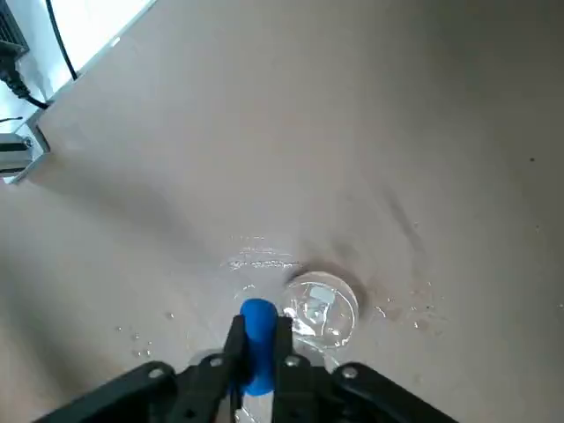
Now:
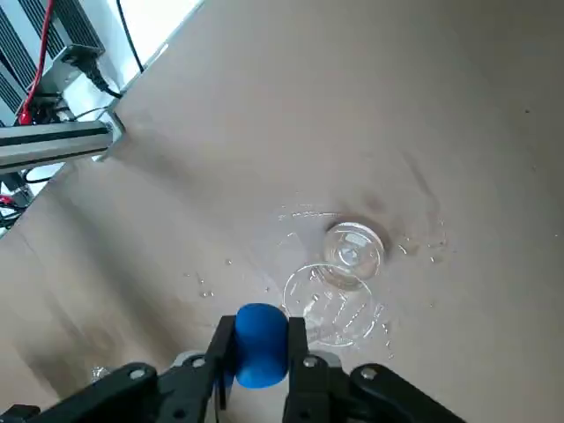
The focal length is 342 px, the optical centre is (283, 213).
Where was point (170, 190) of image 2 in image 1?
[101, 224]
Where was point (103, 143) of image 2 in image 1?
[19, 162]
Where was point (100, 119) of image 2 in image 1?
[17, 132]
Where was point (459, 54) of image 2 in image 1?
[454, 84]
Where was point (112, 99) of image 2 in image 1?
[35, 109]
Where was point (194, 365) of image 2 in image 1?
on the gripper
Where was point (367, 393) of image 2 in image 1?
on the gripper
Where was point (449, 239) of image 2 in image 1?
[437, 301]
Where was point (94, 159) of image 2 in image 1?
[7, 180]
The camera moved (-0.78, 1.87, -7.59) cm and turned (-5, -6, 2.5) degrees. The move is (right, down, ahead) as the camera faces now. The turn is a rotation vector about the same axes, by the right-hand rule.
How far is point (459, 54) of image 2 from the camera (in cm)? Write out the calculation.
Match in image 1: (454, 84)
Lens distortion: small
Corrected for the turn = (454, 84) rotated by (5, 6, -2.5) degrees = (502, 30)
Shift in x = 502 − 459 = 43 px
Pixels from centre = 502 − 283 = 219 px
Depth = (focal length × move right − pixels from centre × move ahead) ÷ shift = (342 × (-0.78) − 219 × (-7.59)) ÷ 43 = (-266.76 − (-1662.21)) ÷ 43 = 1395.45 ÷ 43 = 32.5 cm
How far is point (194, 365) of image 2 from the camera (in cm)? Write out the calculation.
Match in image 1: it moves with the camera, so can't triangulate
Depth ≈ 10.6 cm
